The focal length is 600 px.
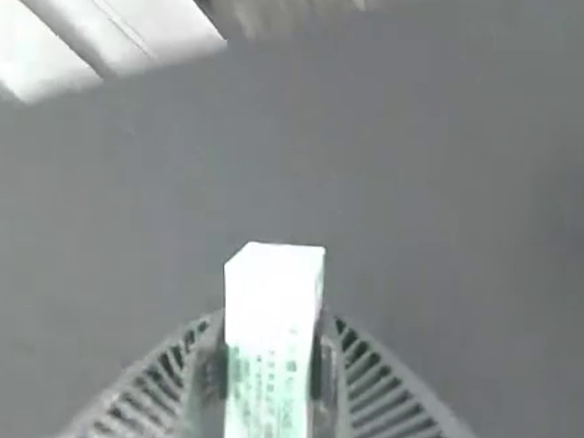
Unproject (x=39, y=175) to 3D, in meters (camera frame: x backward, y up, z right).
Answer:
(-0.377, 0.026, -0.154)

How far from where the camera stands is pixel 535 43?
33.0 cm

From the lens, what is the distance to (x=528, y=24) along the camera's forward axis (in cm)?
33.5

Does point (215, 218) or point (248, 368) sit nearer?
point (248, 368)

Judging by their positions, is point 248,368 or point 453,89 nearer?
point 248,368

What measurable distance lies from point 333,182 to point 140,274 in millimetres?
120

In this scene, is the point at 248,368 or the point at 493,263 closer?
the point at 248,368

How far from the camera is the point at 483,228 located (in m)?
0.303

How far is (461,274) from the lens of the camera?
0.978 ft

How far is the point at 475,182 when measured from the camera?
312 mm

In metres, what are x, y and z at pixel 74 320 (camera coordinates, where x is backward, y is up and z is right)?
(-0.340, -0.057, -0.121)

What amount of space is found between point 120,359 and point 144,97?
6.27 inches

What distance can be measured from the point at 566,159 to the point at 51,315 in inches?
11.54

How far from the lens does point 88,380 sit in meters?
0.328

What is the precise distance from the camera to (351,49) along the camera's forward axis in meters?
0.355

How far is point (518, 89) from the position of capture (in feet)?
1.062

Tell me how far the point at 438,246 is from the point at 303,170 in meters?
0.086

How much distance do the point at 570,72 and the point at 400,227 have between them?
0.407 ft

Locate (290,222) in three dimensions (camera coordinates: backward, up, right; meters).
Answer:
(-0.330, -0.002, -0.001)

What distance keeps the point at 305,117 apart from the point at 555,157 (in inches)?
5.39

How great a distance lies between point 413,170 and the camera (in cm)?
32.2
